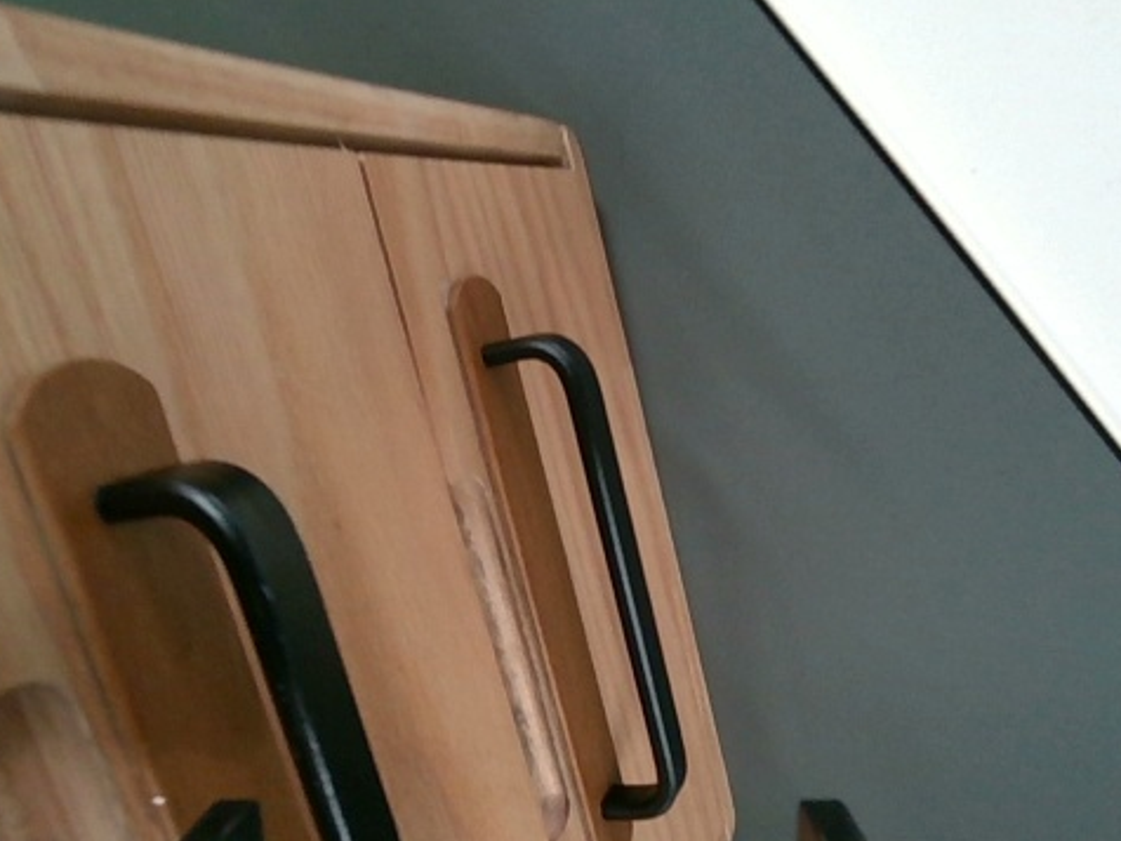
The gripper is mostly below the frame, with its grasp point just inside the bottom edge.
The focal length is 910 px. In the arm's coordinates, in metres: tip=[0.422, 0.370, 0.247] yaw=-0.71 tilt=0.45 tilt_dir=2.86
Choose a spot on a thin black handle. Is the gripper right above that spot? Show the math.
Thin black handle: pixel (224, 502)
Where the gripper would land: (806, 449)
Gap right in the picture ~ -0.045 m
Gap up in the picture ~ 0.055 m (as if seen from straight overhead; perspective puts the point's pixel below the landing spot)
Picture right, in the arm's axes = (cos(yaw), sin(yaw)) = (cos(-0.71), sin(-0.71)) = (0.758, -0.652)
Picture up, in the arm's axes = (-sin(yaw), cos(yaw)) = (0.652, 0.758)
Move = gap right * picture right + gap up * picture up = -0.045 * (0.758, -0.652) + 0.055 * (0.652, 0.758) = (0.002, 0.071) m
Target = tip + move = (0.422, 0.370) + (0.002, 0.071) = (0.424, 0.441) m
Distance to move = sqrt(0.002**2 + 0.071**2) = 0.071 m
Lined up (within 0.02 m)? 0.071 >= 0.02, so no
